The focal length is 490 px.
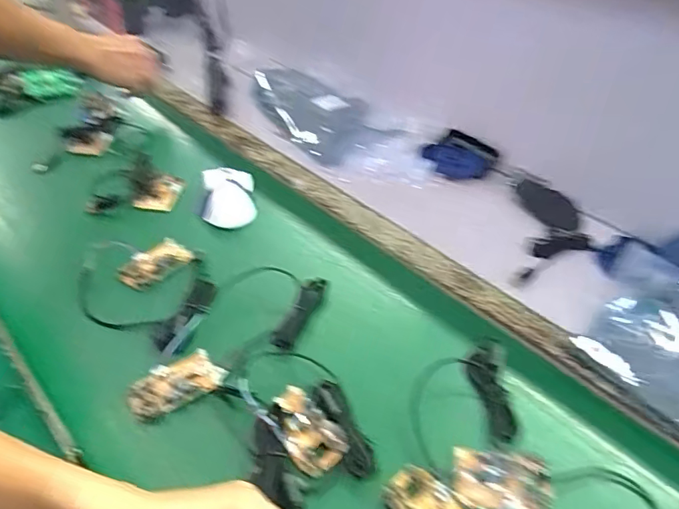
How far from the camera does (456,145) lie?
0.845 meters

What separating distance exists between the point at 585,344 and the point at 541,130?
0.632 metres

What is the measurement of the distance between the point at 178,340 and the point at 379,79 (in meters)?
1.006

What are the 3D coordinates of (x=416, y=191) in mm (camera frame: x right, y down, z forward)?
(121, -100, 778)

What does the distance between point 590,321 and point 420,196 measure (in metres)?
0.304

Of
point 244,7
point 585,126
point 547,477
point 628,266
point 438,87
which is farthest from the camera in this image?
point 244,7

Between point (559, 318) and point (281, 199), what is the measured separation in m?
0.418

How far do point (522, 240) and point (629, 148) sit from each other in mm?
424

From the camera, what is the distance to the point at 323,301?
58.7 cm

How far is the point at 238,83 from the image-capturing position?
1084 mm

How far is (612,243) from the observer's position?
70.4 centimetres

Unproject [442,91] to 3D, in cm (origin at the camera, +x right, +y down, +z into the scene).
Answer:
(24.7, -39.2, 118.4)

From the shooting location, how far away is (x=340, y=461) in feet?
1.416

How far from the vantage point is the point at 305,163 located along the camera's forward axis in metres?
0.814

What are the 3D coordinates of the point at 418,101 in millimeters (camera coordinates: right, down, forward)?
(208, -403, 1289)

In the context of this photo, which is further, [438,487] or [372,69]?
[372,69]

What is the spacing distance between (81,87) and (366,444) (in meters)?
0.909

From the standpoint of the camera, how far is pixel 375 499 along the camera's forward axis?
0.412 metres

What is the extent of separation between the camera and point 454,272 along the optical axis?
624mm

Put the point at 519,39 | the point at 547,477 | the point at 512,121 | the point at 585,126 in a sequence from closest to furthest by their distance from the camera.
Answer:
the point at 547,477 < the point at 519,39 < the point at 585,126 < the point at 512,121

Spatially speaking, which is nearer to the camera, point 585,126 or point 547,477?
point 547,477

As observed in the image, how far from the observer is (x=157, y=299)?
1.942 feet

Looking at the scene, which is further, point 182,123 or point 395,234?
point 182,123
